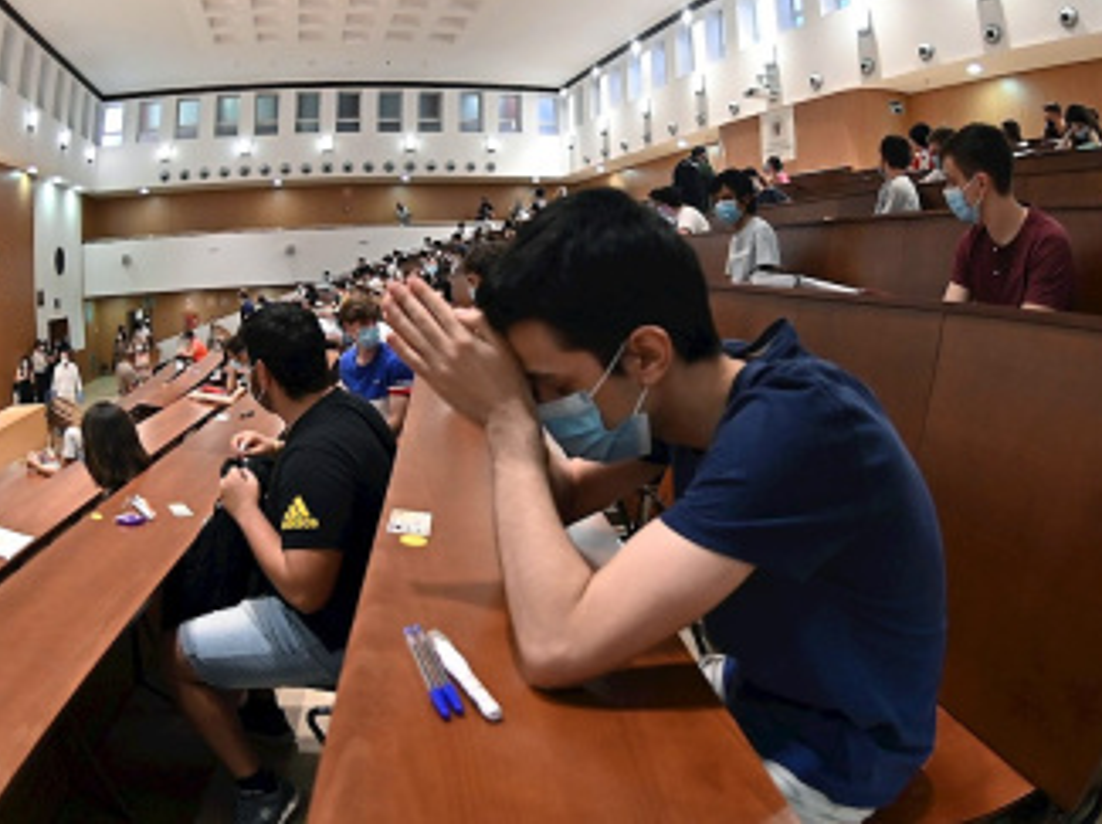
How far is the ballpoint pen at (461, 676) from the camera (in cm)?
98.2
